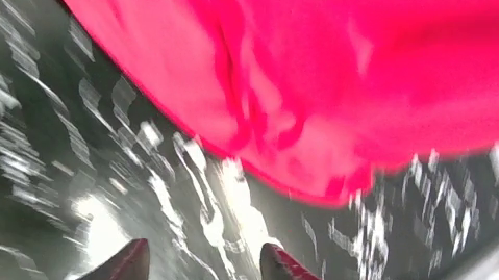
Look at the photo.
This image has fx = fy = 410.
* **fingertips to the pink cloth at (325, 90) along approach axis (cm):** 21.3
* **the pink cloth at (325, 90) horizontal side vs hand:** right
